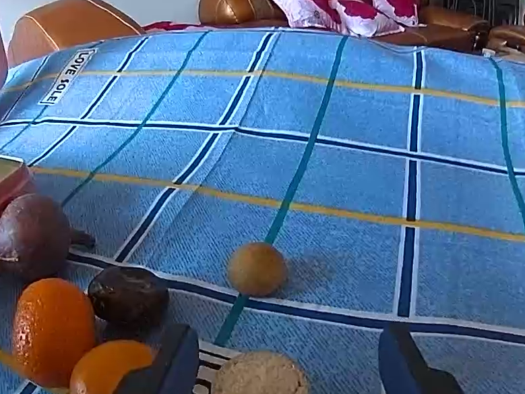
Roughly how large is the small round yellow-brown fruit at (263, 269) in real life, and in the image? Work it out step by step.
Real span ~ 2.8 cm
Endpoints: (227, 269), (286, 269)
Span in the image = 286 - 227 = 59 px
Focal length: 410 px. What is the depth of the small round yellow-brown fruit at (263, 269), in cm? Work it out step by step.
Depth = focal length * real span / span in the image = 410 * 2.8 / 59 = 19.5 cm
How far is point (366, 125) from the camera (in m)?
0.323
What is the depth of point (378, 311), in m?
0.189
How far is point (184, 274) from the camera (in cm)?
21.1
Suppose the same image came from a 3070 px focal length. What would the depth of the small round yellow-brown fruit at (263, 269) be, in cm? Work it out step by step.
Depth = focal length * real span / span in the image = 3070 * 2.8 / 59 = 145.7 cm
